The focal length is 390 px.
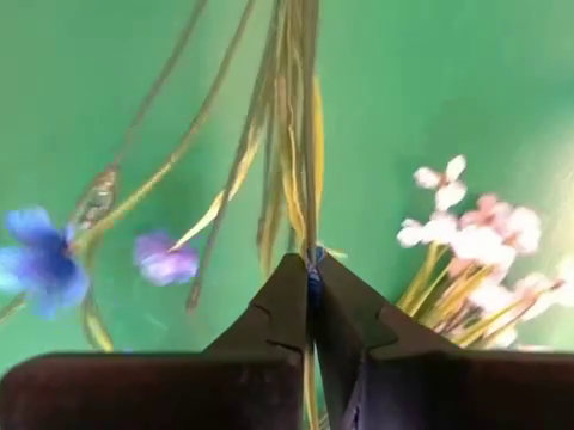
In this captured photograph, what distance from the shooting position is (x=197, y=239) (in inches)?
8.62

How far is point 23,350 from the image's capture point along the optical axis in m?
0.195

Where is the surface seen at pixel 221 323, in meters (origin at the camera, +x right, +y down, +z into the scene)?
(-0.039, 0.065, 0.231)

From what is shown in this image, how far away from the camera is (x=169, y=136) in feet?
0.676

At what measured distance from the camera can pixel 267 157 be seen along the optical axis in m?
0.227

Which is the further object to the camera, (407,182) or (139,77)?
(407,182)

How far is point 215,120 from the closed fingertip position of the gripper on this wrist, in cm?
13.3

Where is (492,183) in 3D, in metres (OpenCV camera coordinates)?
(0.150, -0.023, 0.290)

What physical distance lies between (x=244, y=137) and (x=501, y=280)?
226 mm

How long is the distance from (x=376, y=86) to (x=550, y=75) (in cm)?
15.1

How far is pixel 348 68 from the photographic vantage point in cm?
23.7

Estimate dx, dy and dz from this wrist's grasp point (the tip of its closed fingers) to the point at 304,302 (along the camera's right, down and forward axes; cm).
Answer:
(-0.1, 0.0, -3.2)

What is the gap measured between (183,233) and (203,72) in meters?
0.089

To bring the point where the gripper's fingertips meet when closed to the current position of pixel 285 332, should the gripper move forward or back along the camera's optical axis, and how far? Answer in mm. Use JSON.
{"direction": "back", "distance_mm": 45}

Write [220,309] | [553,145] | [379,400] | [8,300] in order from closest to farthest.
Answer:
[379,400], [8,300], [220,309], [553,145]

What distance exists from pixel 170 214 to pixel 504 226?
0.243 metres

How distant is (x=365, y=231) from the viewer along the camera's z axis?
0.846 ft

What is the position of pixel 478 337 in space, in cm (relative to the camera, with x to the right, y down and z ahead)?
(14.4, 9.2, 29.9)

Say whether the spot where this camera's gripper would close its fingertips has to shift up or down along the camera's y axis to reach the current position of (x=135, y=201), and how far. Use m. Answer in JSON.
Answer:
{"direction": "up", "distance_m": 0.025}

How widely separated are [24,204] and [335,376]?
180 mm

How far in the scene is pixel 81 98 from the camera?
0.618ft

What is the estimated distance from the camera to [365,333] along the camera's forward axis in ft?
0.215

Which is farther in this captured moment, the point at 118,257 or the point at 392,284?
the point at 392,284

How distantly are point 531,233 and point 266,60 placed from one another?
244 mm

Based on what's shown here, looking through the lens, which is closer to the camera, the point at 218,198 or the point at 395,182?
the point at 218,198

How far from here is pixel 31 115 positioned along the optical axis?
18.2cm

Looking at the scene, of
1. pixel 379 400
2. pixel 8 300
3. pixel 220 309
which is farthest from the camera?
pixel 220 309
